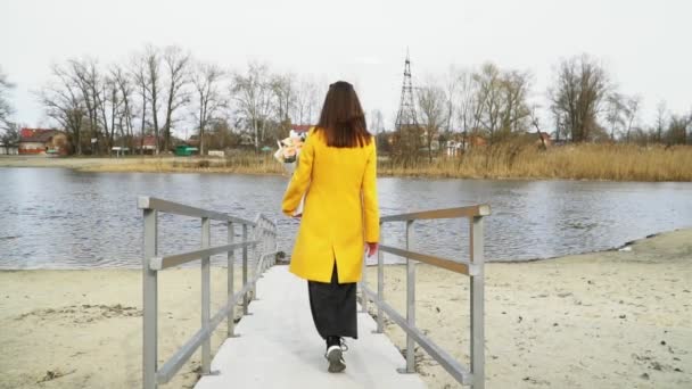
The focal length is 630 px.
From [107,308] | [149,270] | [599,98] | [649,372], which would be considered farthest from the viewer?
[599,98]

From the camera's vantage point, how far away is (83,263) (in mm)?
11508

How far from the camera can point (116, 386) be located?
416 cm

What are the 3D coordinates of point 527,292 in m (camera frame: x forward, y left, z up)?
(7.67, -2.21, -1.20)

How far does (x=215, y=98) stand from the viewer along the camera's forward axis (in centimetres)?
6606

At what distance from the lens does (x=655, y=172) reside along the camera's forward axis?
32.6 metres

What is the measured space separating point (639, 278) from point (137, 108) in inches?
2568

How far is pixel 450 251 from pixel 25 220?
1265 centimetres

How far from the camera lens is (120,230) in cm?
1642

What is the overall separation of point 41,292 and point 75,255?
492 centimetres

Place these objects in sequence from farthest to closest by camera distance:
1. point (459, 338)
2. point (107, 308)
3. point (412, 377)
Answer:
1. point (107, 308)
2. point (459, 338)
3. point (412, 377)

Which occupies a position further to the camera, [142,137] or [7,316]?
[142,137]

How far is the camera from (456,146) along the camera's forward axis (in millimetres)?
41406

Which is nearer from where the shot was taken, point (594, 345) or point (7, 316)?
point (594, 345)

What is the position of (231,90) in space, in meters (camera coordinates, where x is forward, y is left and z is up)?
(64.19, 11.63, 10.58)

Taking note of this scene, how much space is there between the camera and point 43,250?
42.6 feet

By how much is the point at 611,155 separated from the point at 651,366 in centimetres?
3114

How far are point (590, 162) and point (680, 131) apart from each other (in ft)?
119

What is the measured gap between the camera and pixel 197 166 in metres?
48.7

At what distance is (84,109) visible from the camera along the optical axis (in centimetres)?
6581

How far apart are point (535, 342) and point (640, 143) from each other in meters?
35.4

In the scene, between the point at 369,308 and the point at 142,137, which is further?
the point at 142,137

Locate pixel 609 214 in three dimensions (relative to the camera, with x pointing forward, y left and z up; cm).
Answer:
(2084, -870, -66)
